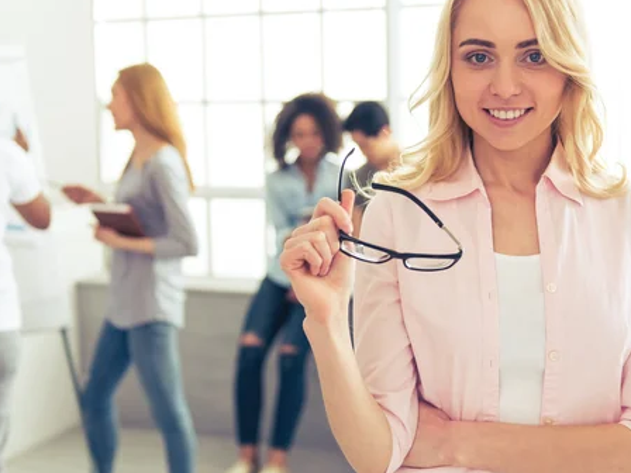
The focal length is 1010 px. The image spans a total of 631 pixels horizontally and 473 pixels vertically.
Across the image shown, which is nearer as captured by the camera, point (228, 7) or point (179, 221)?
point (179, 221)

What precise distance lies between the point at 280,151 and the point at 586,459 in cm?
278

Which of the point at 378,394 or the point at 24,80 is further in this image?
the point at 24,80

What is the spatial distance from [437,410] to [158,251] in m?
2.08

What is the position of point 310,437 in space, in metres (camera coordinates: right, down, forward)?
(-0.02, 0.87, 4.39)

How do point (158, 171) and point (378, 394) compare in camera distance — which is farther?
point (158, 171)

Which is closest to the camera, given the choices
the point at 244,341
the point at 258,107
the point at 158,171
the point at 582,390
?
the point at 582,390

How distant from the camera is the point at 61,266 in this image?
4.36m

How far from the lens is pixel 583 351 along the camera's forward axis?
1241 mm

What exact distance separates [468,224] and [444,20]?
0.87 ft

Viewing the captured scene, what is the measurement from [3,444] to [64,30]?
2.39 metres

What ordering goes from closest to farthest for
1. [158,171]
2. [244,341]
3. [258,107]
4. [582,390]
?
[582,390], [158,171], [244,341], [258,107]

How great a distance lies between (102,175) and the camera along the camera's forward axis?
500cm

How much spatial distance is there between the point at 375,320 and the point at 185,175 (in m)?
2.08

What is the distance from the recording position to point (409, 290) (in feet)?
4.16

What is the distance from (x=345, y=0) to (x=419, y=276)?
3.38 meters

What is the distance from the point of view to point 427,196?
1.33 metres

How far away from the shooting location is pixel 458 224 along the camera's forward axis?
4.29 ft

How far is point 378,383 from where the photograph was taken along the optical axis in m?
1.27

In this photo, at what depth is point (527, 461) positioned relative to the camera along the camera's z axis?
123 centimetres

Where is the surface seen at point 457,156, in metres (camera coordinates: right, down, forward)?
(0.19, -0.11, 1.35)

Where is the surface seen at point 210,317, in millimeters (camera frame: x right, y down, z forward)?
(-466, 360, 4465)

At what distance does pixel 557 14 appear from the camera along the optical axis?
3.98 ft
